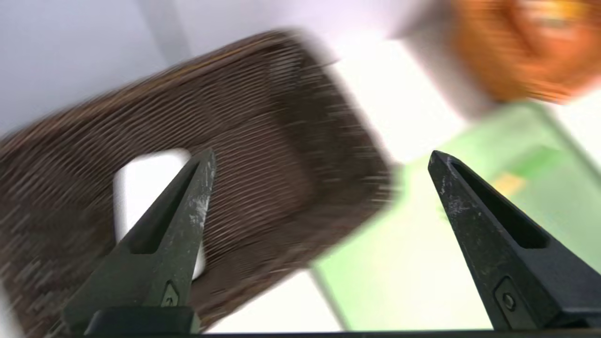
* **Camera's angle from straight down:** 20°
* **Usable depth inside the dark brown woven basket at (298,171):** 9.6 centimetres
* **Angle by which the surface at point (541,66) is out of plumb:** 85°
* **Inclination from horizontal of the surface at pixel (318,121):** 75°
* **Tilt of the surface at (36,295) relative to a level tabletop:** 78°
